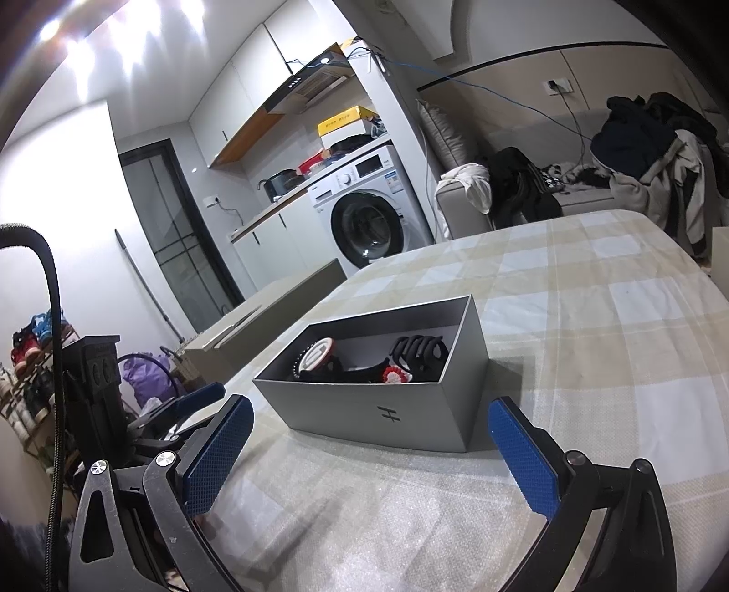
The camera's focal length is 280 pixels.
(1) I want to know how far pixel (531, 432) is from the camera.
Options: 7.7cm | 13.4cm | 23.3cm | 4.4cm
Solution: 7.7cm
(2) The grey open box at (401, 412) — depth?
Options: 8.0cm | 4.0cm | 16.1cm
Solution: 16.1cm
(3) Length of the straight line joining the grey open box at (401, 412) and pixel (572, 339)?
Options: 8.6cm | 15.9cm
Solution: 15.9cm
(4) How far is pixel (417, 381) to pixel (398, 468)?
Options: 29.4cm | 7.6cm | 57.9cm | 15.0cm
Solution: 7.6cm
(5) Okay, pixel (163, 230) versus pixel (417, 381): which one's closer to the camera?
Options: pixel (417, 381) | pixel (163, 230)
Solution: pixel (417, 381)
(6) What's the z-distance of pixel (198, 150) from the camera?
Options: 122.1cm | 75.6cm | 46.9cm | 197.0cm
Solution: 197.0cm
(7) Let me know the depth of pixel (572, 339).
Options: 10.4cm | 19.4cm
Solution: 19.4cm
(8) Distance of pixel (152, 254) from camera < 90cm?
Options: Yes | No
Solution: No
